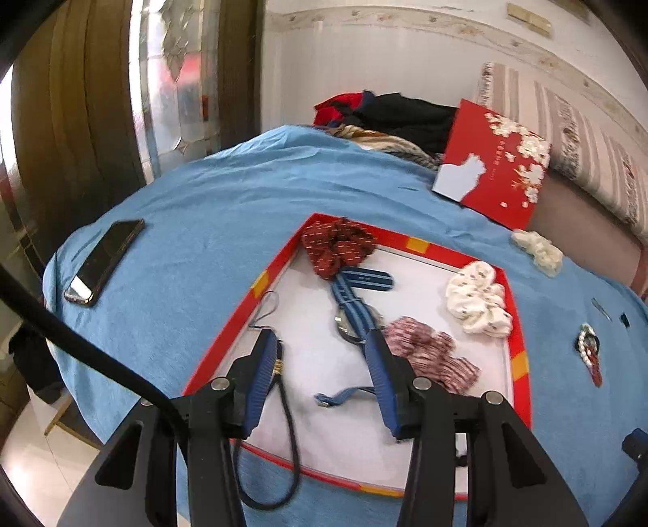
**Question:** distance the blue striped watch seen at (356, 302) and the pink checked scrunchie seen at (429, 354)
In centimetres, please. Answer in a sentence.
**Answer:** The segment joining the blue striped watch seen at (356, 302) and the pink checked scrunchie seen at (429, 354) has a length of 8.6cm.

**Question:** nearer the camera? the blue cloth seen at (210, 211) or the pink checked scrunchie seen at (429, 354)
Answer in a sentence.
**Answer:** When the blue cloth seen at (210, 211) and the pink checked scrunchie seen at (429, 354) are compared by distance to the camera, the closer is the pink checked scrunchie.

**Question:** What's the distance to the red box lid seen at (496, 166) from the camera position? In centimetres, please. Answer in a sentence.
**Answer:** The camera sees the red box lid seen at (496, 166) at a depth of 39.2cm.

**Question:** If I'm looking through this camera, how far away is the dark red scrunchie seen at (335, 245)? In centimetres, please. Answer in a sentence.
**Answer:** The dark red scrunchie seen at (335, 245) has a depth from the camera of 26.0cm.

